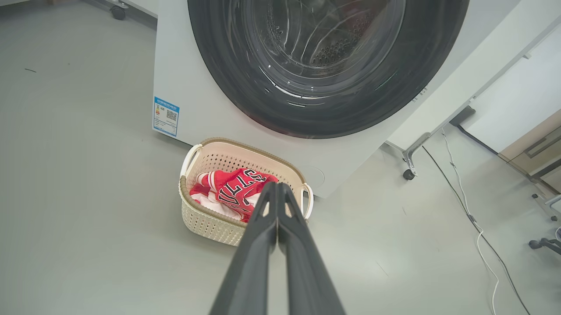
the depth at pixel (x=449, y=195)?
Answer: 125.3 centimetres
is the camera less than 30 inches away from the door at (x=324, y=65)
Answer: yep
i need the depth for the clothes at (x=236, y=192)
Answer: 42.8 centimetres
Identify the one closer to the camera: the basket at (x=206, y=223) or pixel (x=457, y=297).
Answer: the basket at (x=206, y=223)
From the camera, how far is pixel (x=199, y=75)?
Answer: 48.0 centimetres
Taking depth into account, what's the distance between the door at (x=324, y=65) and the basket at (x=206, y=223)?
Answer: 40.9 centimetres
